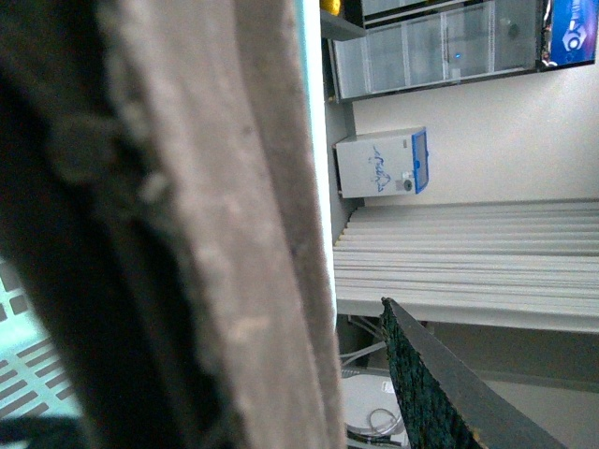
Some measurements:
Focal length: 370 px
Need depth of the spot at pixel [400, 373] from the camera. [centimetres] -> around 8.8cm
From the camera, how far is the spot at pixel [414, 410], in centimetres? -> around 8.0cm
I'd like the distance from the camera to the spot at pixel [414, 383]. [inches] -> around 3.1in
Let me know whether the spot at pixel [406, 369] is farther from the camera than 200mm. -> nope
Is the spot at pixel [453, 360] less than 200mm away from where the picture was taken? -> yep
